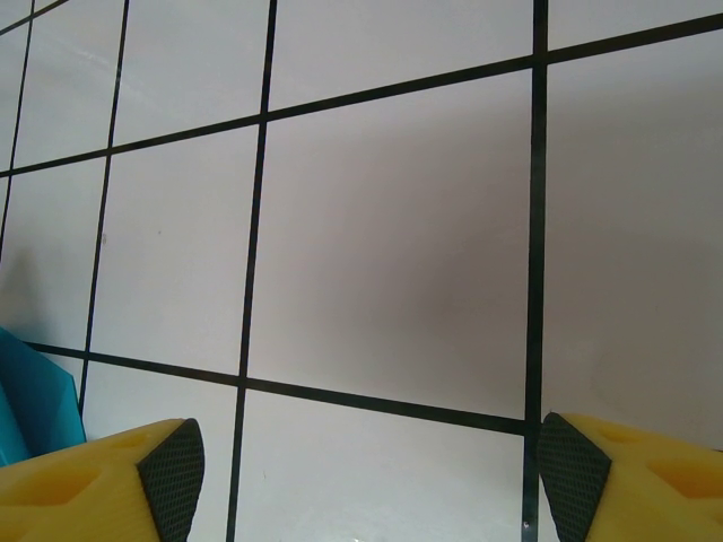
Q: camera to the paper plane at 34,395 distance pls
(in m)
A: 0.227 m
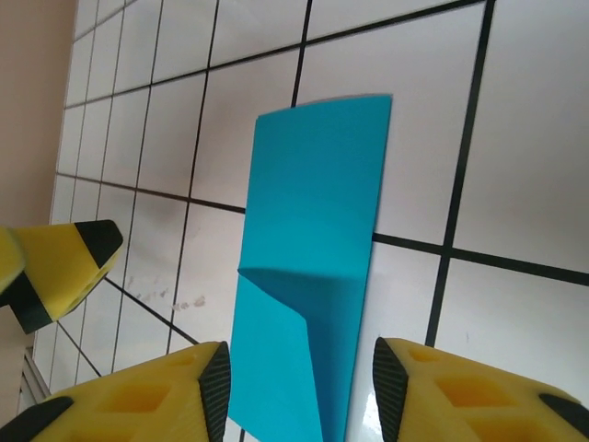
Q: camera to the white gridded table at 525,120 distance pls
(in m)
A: 0.128 m
